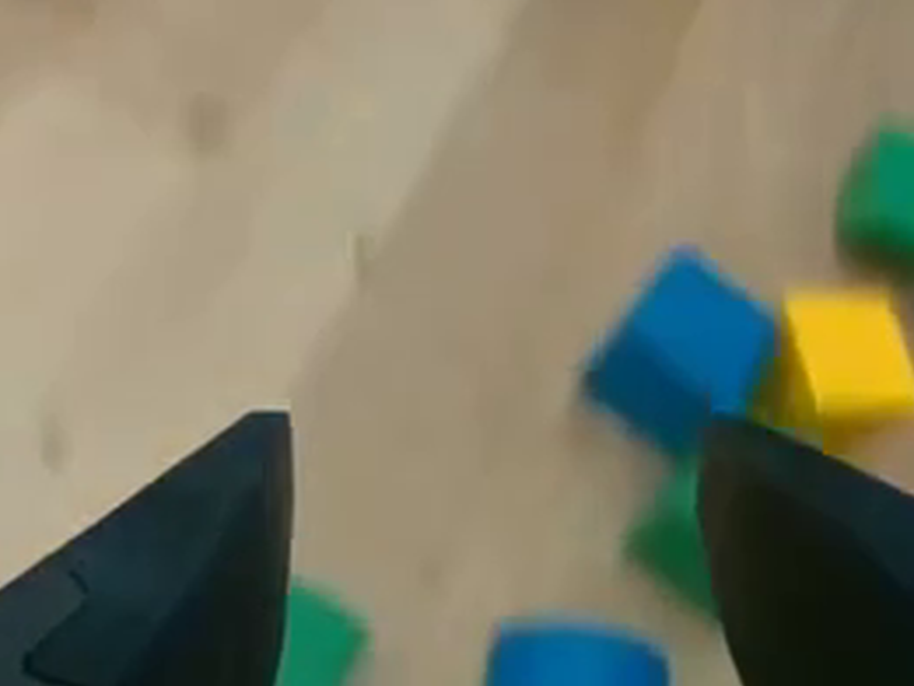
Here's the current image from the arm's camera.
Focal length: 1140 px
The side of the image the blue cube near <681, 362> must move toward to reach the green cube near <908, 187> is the right.
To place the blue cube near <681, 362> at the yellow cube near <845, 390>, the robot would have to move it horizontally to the right in the image.
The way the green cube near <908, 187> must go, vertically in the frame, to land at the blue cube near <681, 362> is down.
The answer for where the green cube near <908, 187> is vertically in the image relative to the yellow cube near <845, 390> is up.
